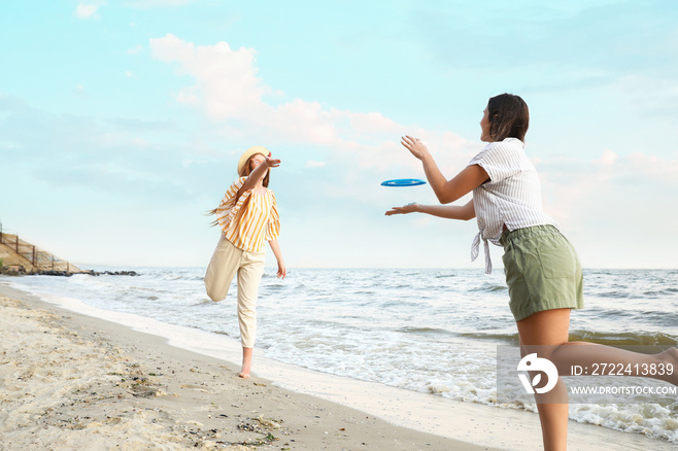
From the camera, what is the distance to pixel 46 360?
14.6 feet

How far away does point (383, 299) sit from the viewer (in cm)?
1500

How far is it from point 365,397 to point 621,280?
887 inches

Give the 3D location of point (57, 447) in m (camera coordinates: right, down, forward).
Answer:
(-1.34, 1.06, 2.41)

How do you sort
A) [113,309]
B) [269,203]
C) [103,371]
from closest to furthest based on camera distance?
[103,371]
[269,203]
[113,309]

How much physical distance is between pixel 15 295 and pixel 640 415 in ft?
51.7

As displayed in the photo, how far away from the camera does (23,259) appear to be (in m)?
53.9

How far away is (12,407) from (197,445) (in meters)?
1.36

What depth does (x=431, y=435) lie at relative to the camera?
11.2ft

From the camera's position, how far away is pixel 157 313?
11638 mm

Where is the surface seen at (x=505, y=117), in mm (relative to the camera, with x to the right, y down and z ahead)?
(812, -526, 2491)

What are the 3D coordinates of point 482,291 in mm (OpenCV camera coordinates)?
(4876, 2257, 17326)

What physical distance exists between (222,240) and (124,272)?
53.7 m

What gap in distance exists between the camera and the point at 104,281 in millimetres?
29126

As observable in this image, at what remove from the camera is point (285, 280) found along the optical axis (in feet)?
92.8

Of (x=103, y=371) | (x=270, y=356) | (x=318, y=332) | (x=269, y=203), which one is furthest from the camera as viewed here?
(x=318, y=332)

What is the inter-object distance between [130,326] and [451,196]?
7662mm

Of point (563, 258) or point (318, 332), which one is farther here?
point (318, 332)

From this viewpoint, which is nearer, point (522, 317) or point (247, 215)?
point (522, 317)

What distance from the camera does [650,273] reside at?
41.2 m

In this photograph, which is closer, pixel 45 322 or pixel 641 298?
pixel 45 322

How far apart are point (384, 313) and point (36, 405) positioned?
9.18 metres

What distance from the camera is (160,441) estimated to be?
8.42ft
